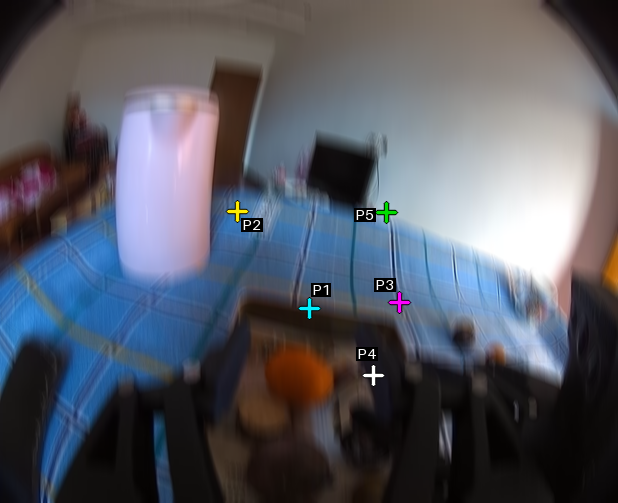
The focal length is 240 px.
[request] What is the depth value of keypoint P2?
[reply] 0.388m
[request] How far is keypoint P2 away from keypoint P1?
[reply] 0.249m
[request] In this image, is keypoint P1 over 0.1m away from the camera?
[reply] Yes
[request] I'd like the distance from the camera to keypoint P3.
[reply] 0.326m
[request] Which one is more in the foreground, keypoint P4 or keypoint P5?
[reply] Keypoint P4
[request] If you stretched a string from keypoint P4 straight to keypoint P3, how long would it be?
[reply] 0.267m
